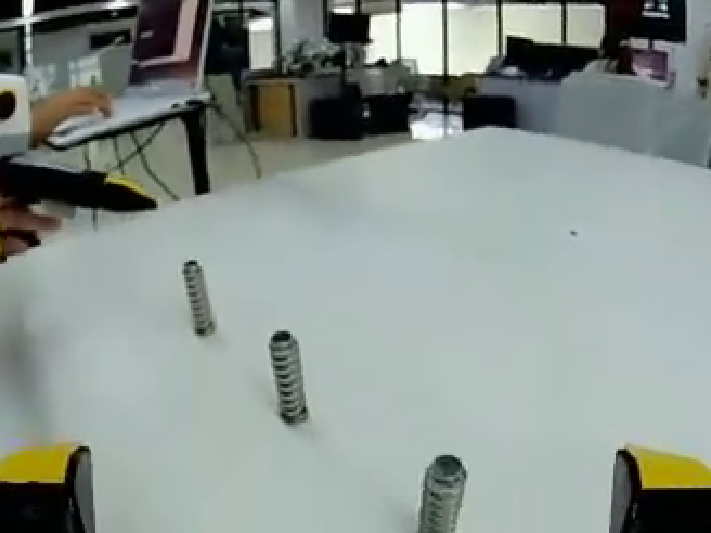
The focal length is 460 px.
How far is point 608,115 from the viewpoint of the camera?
1016 millimetres

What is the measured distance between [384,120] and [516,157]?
450.0 cm

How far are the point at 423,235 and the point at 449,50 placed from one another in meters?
5.673

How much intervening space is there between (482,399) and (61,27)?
6010mm

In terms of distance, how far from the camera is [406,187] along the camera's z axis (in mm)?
675

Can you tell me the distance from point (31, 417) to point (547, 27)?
228.90 inches

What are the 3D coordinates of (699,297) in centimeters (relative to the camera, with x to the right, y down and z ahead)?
(31.8, 3.0, 33.7)

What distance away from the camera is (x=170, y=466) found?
218 mm

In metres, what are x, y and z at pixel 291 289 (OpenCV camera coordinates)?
(-0.056, 0.020, 0.400)

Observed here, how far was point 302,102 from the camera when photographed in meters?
4.903

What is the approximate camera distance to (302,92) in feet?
15.827

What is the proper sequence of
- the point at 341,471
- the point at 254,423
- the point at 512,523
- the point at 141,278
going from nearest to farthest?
the point at 512,523 < the point at 341,471 < the point at 254,423 < the point at 141,278

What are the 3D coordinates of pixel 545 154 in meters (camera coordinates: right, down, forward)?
(0.390, -0.226, 0.866)

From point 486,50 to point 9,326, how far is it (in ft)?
19.201

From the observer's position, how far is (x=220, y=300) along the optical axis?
1.271ft

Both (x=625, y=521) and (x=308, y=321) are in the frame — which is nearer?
(x=625, y=521)

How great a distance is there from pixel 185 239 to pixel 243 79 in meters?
5.082

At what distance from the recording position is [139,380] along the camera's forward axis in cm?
28.7

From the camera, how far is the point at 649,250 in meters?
0.435

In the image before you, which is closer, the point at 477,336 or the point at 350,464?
the point at 350,464

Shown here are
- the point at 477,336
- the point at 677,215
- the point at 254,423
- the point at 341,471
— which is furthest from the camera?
the point at 677,215

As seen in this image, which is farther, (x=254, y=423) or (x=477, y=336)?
(x=477, y=336)

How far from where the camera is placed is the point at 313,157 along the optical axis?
426.5 cm
